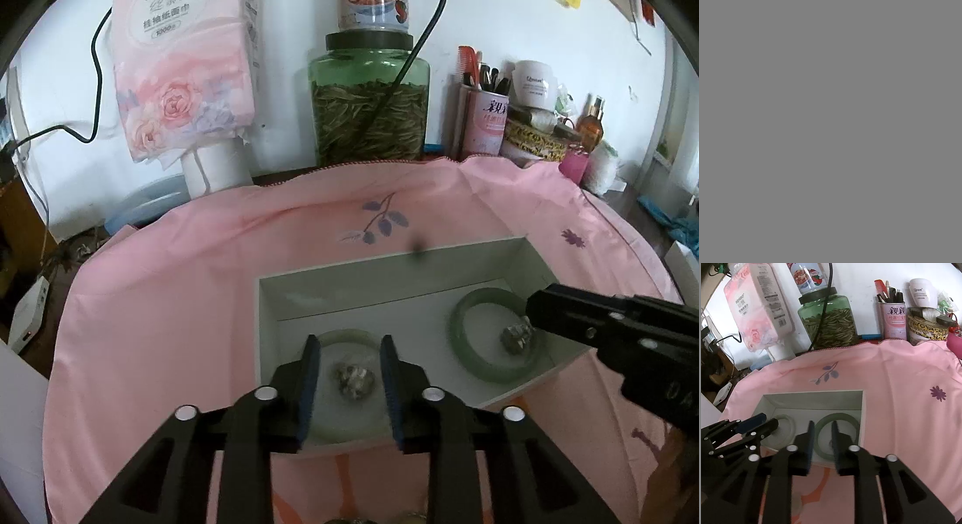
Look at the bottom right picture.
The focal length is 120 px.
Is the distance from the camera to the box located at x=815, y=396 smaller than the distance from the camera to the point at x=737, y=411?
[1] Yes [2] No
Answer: [1]
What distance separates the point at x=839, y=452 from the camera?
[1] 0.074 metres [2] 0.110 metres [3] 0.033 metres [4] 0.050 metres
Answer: [1]
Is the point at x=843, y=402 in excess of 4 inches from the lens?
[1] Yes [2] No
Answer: [1]
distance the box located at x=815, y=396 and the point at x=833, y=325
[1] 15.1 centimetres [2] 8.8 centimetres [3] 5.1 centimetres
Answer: [1]
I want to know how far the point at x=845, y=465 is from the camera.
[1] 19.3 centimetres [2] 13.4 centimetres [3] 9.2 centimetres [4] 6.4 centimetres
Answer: [4]
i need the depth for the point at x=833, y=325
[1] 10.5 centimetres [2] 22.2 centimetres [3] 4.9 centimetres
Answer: [2]
